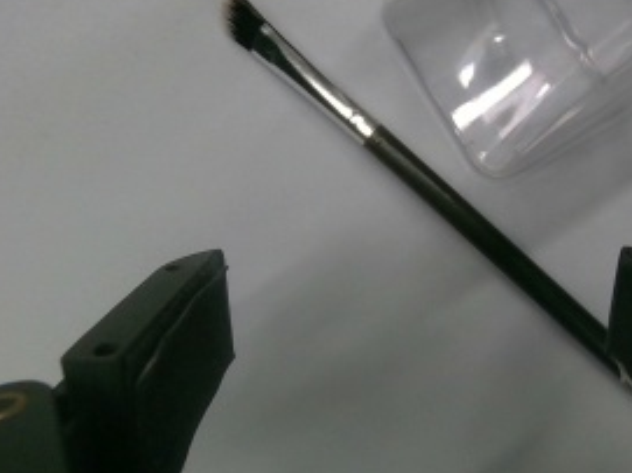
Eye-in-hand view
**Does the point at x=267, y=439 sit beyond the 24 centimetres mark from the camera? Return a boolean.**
False

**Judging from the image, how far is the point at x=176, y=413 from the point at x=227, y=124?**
8.5 centimetres

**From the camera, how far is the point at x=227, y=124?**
14.0 centimetres

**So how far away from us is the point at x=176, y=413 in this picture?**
7.6 centimetres

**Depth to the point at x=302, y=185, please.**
13.7 centimetres

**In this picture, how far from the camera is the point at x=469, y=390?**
12.8 centimetres

